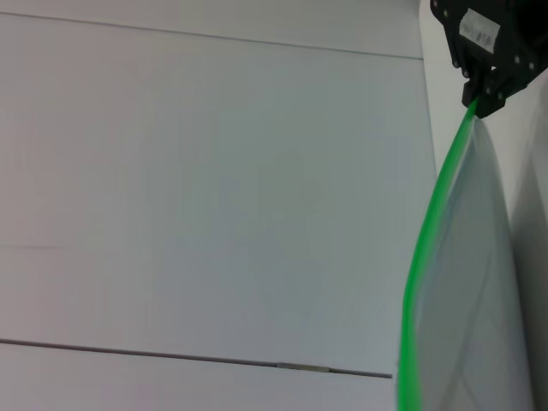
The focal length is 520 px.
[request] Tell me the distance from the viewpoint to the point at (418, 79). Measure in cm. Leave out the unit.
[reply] 58.2
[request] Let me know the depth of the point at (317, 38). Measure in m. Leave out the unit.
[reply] 0.592
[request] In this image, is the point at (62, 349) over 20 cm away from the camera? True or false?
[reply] True.
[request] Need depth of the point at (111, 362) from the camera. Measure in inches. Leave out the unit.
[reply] 17.3
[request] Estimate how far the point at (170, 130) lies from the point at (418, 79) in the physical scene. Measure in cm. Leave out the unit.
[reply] 27.8
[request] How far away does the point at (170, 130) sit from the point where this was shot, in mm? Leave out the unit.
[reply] 524
